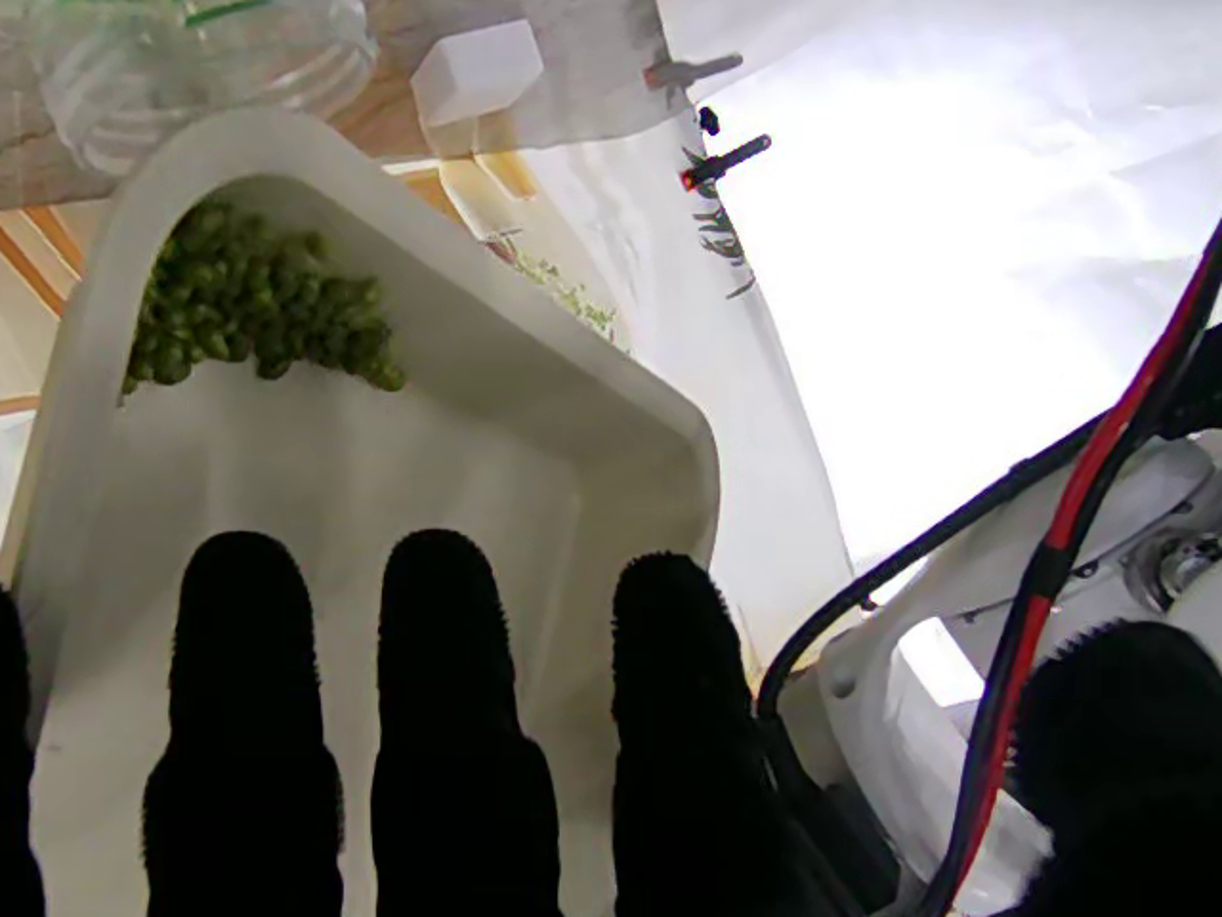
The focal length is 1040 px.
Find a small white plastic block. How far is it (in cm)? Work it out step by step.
Position in the image: (484, 63)
Endpoints: (412, 89), (538, 57)
Size in pixels = sqrt((538 - 412)^2 + (89 - 57)^2) = 130 px
Actual size ≈ 7.7 cm
Distance from the camera = focal length * actual size / size in pixels = 1040 * 7.7 / 130 = 61.6 cm
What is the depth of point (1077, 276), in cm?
159.8
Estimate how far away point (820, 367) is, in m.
1.742
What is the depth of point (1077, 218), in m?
1.582
